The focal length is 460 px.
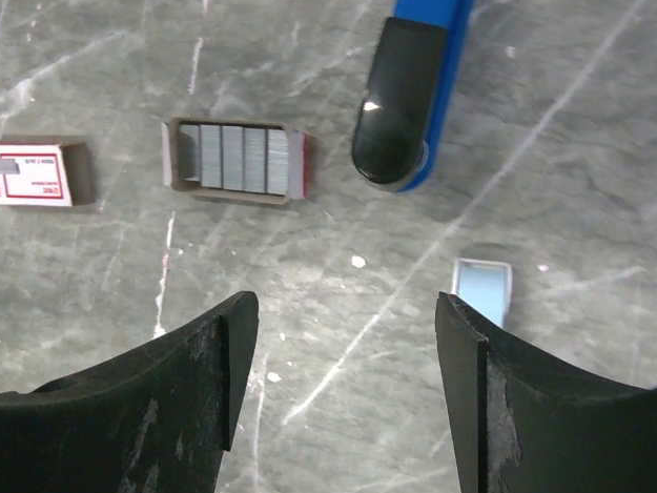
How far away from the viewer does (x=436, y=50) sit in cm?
17.1

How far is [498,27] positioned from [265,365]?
22.9cm

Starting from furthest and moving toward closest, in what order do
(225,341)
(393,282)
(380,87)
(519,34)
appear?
1. (393,282)
2. (519,34)
3. (380,87)
4. (225,341)

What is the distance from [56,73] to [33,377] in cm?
21.6

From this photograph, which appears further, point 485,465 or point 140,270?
point 140,270

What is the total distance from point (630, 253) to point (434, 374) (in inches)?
4.76

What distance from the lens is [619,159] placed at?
20.7 cm

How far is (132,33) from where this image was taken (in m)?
0.26

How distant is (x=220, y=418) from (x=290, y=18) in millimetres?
202

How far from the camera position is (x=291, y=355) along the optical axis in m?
0.28

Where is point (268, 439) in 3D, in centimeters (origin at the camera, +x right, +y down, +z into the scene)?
(-3.9, 12.6, 30.1)

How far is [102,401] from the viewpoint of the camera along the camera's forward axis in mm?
66

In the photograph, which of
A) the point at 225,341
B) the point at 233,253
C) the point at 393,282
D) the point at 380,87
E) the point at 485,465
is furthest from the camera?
the point at 233,253

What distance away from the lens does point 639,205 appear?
0.21 metres

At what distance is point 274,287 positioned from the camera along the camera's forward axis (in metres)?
0.28

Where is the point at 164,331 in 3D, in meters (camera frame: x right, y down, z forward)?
(-0.106, 0.055, 0.305)

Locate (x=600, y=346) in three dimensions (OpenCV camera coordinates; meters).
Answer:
(0.143, 0.052, 0.228)

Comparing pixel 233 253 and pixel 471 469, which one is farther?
pixel 233 253

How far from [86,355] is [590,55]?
1.167 ft

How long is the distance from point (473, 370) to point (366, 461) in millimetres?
218

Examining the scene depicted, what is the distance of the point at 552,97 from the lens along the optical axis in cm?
21.0

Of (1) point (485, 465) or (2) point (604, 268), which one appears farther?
(2) point (604, 268)

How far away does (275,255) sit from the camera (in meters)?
0.27
